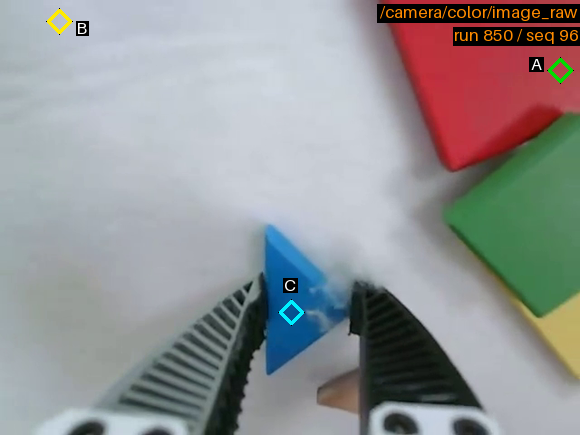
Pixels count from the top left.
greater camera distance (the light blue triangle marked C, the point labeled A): light blue triangle marked C
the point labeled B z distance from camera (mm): 92
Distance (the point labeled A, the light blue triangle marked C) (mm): 87
